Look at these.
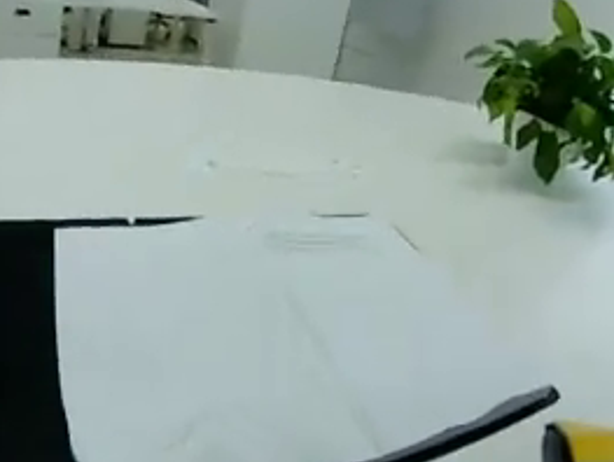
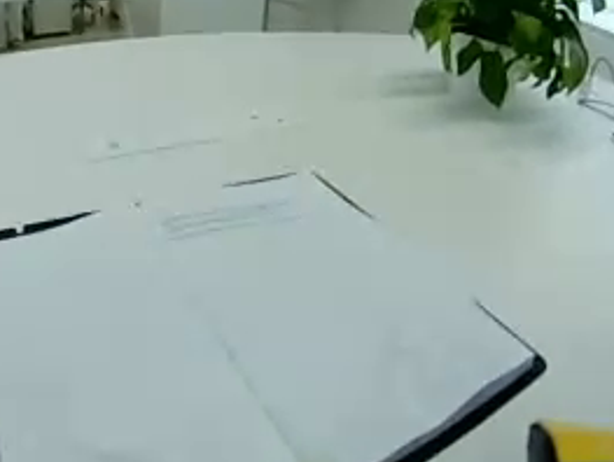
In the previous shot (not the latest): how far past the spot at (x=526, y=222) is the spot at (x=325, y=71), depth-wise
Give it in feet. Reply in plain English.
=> Looks like 8.1 ft.
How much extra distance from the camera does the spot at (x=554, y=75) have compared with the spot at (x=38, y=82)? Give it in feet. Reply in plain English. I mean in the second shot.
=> The gap is 0.5 ft.
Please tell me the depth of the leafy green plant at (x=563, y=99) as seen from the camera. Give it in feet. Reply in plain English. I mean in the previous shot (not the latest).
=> It's 2.7 ft away.
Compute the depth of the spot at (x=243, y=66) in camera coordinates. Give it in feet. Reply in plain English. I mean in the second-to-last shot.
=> About 9.3 ft from the camera.
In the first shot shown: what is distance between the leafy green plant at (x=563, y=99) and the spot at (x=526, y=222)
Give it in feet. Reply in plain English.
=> I get 1.0 ft.
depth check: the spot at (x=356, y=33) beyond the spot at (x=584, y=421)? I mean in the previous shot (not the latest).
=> Yes.
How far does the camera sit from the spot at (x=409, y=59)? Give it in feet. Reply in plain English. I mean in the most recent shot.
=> 3.8 ft from the camera.
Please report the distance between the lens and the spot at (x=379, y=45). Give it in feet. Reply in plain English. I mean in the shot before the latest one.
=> Roughly 11.9 ft.
